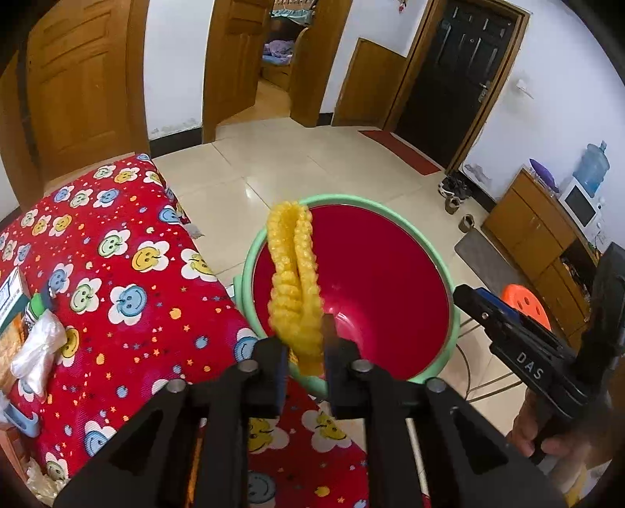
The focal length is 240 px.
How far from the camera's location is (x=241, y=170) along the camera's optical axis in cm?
122.6

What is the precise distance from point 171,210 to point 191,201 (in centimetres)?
91.2

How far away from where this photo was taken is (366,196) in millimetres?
1318

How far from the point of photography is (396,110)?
2.071m

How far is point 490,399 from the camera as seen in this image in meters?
0.719

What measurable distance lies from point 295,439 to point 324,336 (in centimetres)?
8.6

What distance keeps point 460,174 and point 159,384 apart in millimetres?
2414

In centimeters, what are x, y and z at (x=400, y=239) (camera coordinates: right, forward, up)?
(12.4, 31.3, 2.6)

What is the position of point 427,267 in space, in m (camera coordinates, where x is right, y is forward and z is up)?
(0.154, 0.288, -0.011)

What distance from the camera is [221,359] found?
0.468 ft

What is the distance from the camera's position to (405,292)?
332mm

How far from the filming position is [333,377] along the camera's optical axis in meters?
0.073

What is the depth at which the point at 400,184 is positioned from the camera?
60.17 inches

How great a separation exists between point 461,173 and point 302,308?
2.350 meters

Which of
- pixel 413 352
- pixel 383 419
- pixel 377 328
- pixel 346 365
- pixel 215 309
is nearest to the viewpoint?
pixel 383 419

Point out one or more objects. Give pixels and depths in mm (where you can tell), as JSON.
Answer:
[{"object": "glossy tiled floor", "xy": [297, 168], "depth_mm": 1343}, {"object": "yellow foam net", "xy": [295, 281]}]

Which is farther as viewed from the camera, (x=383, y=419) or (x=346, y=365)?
(x=346, y=365)

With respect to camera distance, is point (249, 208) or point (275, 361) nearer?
point (275, 361)
